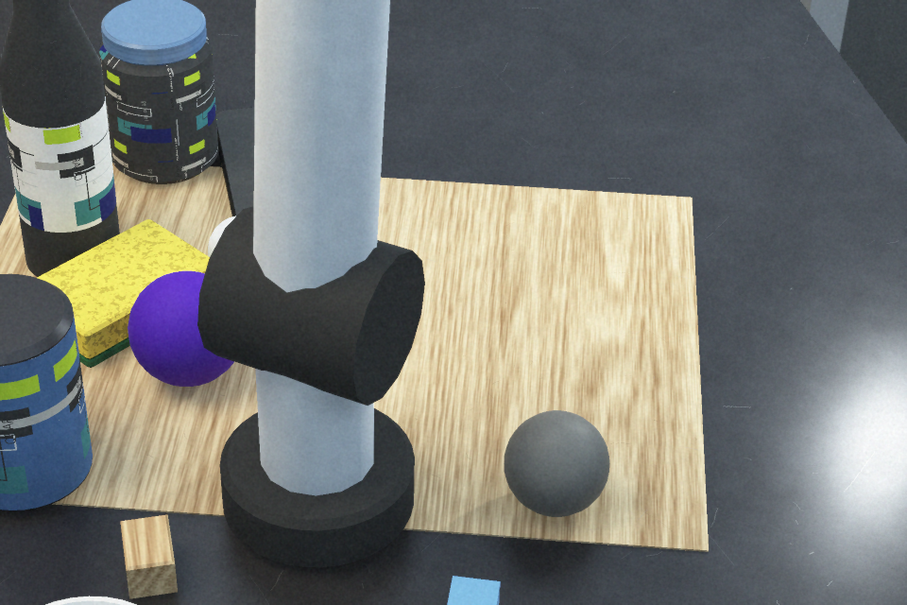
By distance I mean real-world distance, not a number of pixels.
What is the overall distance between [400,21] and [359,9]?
24.36 inches

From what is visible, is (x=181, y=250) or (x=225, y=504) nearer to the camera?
(x=225, y=504)

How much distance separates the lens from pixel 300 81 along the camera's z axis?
0.80m

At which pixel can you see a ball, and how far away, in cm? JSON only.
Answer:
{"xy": [556, 463], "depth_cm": 94.4}

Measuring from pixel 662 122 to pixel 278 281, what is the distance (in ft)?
1.66

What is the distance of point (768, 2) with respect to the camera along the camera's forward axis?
1439 mm

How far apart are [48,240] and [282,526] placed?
0.940ft

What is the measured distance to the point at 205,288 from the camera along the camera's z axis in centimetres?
87.6

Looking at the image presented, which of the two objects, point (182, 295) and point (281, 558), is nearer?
point (281, 558)

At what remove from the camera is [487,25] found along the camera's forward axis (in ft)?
4.59

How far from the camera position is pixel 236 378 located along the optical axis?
1064 mm

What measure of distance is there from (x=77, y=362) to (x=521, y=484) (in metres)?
0.24

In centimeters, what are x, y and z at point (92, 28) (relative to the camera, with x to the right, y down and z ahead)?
(-27.4, -20.8, 137.9)

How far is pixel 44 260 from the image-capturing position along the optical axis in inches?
44.14

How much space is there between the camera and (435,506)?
98.5 cm

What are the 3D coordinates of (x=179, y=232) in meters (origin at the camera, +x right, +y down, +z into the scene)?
(-0.177, -0.046, 1.176)

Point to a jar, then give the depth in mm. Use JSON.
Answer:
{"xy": [159, 90], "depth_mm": 1166}

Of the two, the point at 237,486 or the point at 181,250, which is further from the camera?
the point at 181,250

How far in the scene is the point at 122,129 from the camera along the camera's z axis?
3.910 feet
